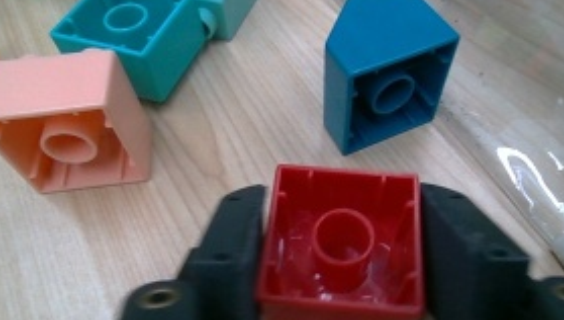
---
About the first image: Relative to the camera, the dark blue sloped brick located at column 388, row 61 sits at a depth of 105 mm.
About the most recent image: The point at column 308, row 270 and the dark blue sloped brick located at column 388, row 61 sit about 53 mm from each other.
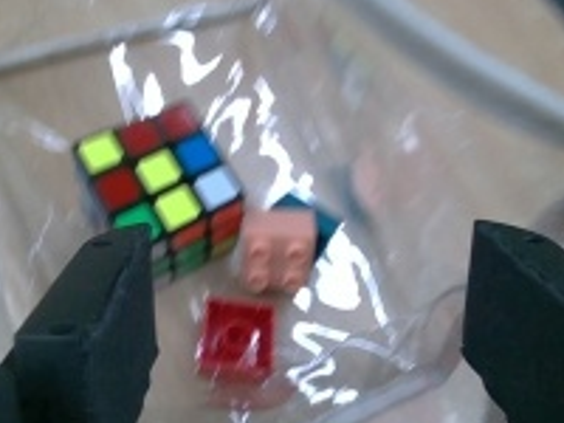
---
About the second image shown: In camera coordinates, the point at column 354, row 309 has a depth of 307 mm.
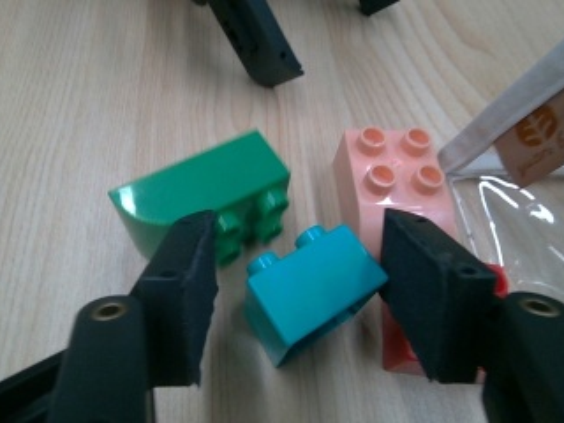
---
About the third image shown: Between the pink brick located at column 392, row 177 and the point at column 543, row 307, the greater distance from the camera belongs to the pink brick located at column 392, row 177.
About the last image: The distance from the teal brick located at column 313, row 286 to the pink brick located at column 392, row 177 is 51 mm.
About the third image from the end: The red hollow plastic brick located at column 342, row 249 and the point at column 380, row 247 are 8 mm apart.
